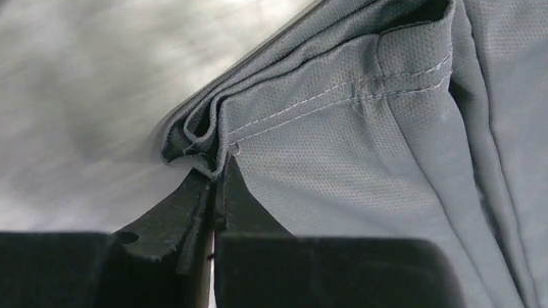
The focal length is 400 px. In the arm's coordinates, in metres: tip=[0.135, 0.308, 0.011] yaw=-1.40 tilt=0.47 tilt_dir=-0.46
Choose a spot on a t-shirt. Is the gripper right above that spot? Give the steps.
T-shirt: at (356, 137)
Spot straight below the gripper: (216, 162)
Error right in the picture ≈ 0.056 m
Error up in the picture ≈ 0.005 m
Picture right, in the arm's axes = (cos(yaw), sin(yaw)) = (cos(-1.40), sin(-1.40)) = (0.170, -0.985)
Picture up, in the arm's axes = (-sin(yaw), cos(yaw)) = (0.985, 0.170)
Move = error right × picture right + error up × picture up = 0.056 × (0.170, -0.985) + 0.005 × (0.985, 0.170) = (0.014, -0.054) m
Goal = tip + move = (0.135, 0.308) + (0.014, -0.054) = (0.149, 0.254) m
Distance to move = √(0.014² + (-0.054)²) = 0.056 m
Lined up (within 0.02 m)? 0.056 ≥ 0.02, so no
